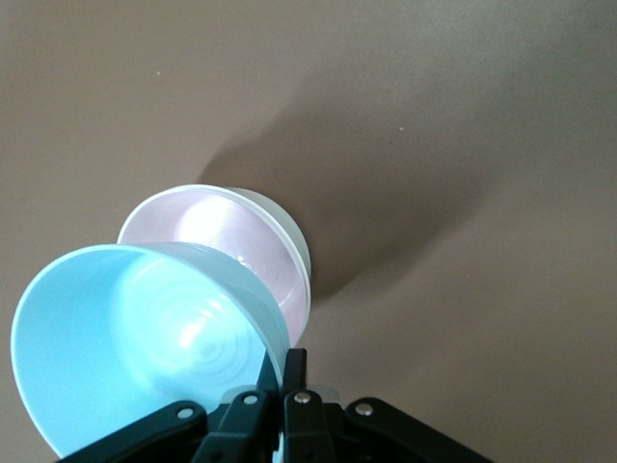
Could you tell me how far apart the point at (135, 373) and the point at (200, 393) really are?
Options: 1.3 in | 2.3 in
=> 1.3 in
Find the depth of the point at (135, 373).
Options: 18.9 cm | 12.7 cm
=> 18.9 cm
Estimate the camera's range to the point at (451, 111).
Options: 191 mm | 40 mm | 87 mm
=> 191 mm
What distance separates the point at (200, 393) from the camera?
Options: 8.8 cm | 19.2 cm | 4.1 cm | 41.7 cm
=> 19.2 cm
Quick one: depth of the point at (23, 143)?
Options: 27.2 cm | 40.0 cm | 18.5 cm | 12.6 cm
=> 27.2 cm
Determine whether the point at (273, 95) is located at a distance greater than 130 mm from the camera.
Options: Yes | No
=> Yes
